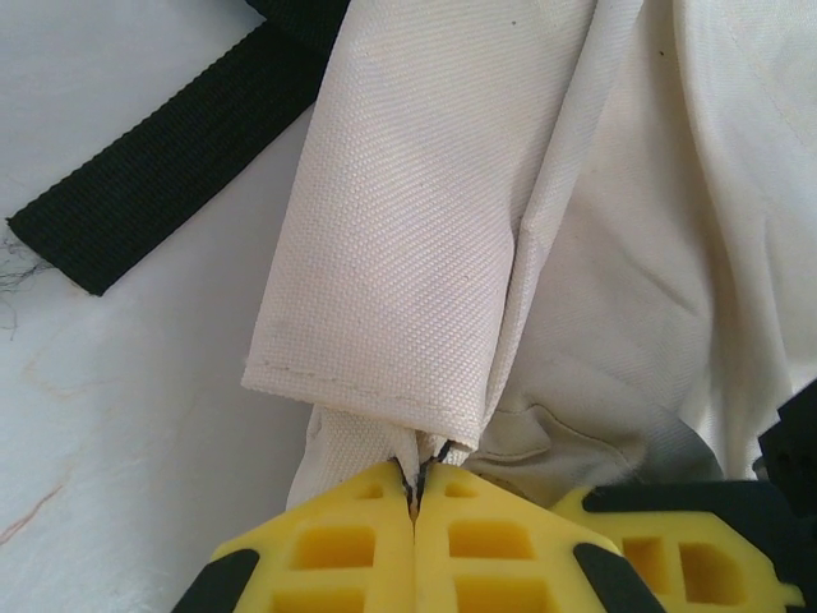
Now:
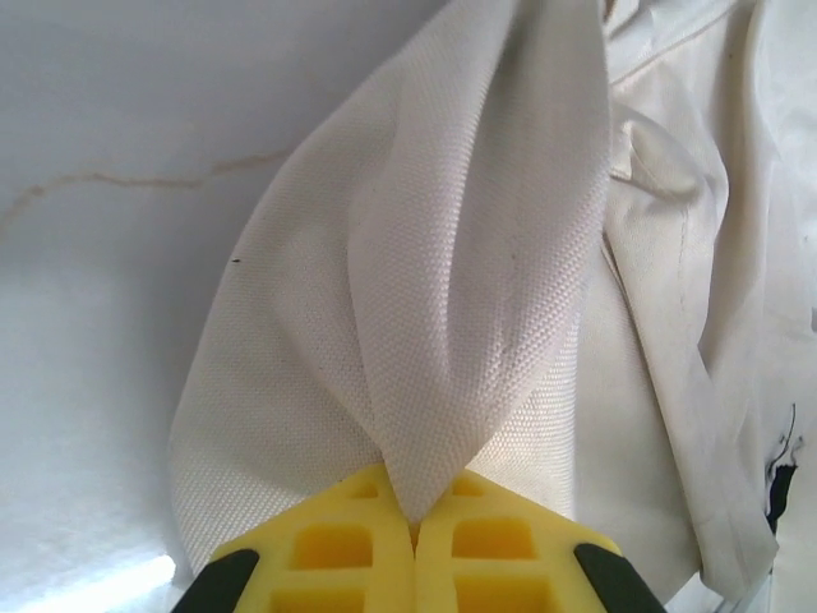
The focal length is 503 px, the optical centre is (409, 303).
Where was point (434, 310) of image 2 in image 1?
moved
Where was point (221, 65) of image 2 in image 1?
out of view
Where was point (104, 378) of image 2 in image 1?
out of view
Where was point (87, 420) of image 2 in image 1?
out of view
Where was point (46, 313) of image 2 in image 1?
out of view
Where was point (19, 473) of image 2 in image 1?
out of view
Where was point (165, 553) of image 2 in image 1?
out of view
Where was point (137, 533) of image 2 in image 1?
out of view
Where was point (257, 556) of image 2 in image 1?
on the gripper
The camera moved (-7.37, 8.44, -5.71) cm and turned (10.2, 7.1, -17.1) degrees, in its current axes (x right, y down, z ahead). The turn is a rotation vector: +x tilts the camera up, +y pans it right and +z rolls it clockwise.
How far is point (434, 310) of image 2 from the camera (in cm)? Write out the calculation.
Match in image 1: it moved, so can't triangulate
Estimated depth ≈ 8.5 cm
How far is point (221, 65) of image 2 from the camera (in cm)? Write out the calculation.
Match in image 1: out of view, so can't triangulate
Estimated depth ≈ 14.1 cm
